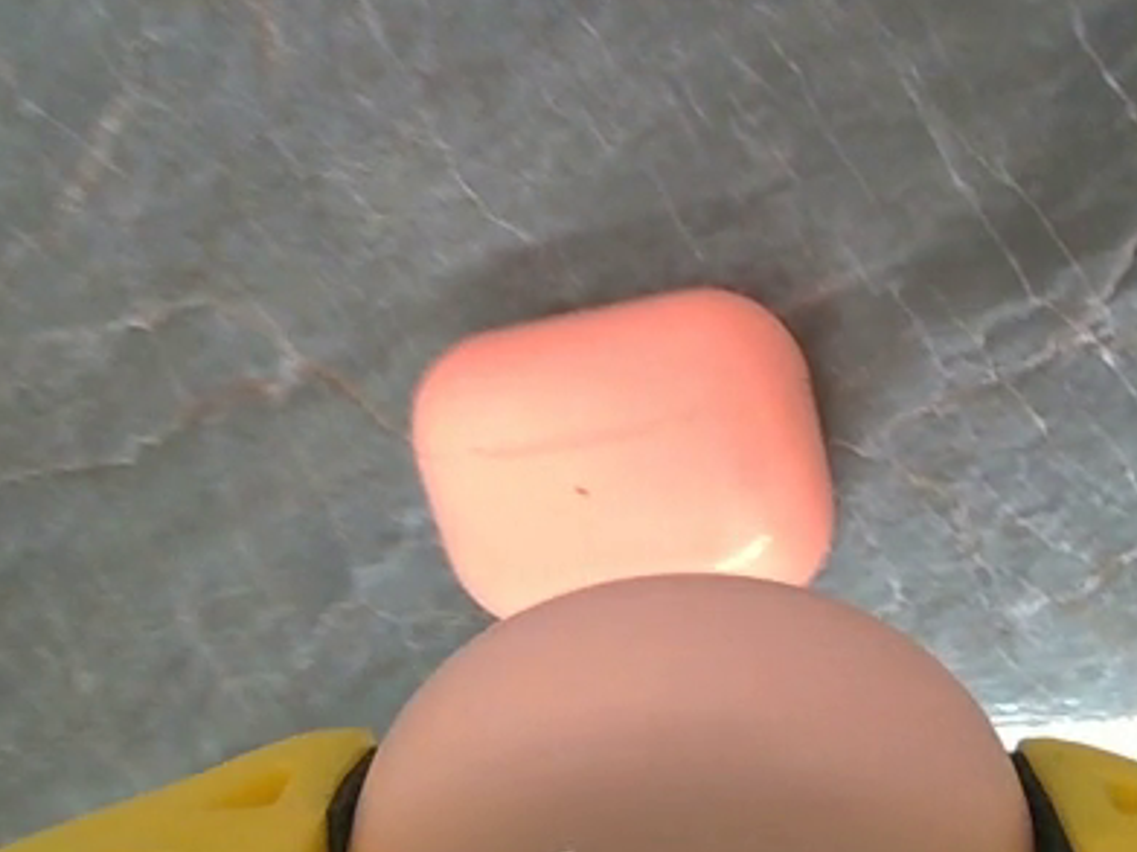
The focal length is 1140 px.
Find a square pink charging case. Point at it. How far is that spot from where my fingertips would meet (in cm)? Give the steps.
Where the fingertips would meet: at (708, 796), depth ≈ 9.3 cm
Square pink charging case: at (620, 443), depth ≈ 15.0 cm
Ahead = object depth - fingertip depth = 15.0 - 9.3 = 5.7 cm
Right of the fingertips ≈ -1.1 cm
Down from the fingertips ≈ -2.5 cm
Total distance = √(ahead² + right² + down²) = √(5.7² + (-1.1)² + (-2.5)²) = 6.3 cm
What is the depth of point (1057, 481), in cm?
15.0
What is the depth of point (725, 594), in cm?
8.2
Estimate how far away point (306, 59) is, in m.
0.18
